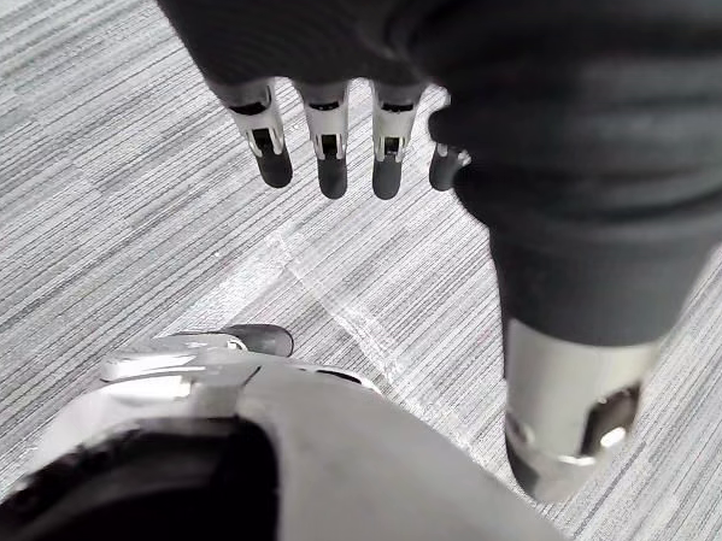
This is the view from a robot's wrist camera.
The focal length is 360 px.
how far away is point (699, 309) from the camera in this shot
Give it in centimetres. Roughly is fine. 77 centimetres
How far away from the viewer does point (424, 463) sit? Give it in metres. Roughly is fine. 0.13 metres
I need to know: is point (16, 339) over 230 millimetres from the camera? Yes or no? Yes
